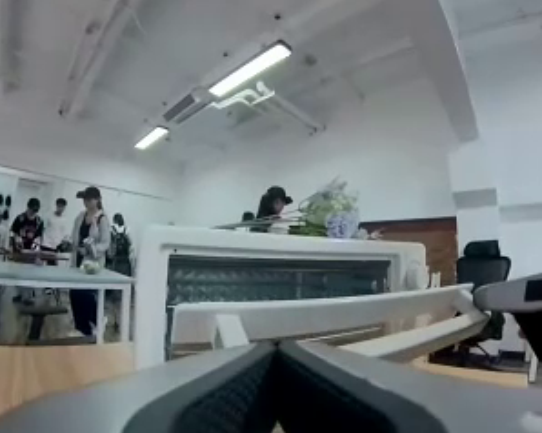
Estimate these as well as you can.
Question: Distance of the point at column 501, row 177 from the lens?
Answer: The depth of the point at column 501, row 177 is 2.31 m.

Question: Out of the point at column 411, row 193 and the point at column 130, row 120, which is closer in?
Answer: Comparing how far the point at column 411, row 193 and the point at column 130, row 120 are from the camera, the nearer is the point at column 411, row 193.

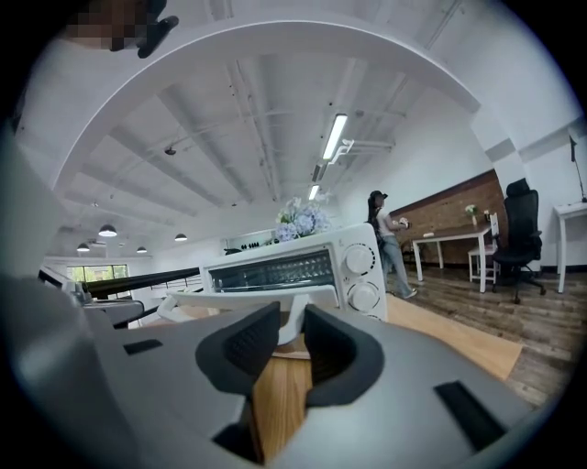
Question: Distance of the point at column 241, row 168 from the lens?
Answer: The depth of the point at column 241, row 168 is 3.79 m.

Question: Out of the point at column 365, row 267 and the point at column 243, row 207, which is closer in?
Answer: Comparing how far the point at column 365, row 267 and the point at column 243, row 207 are from the camera, the nearer is the point at column 365, row 267.

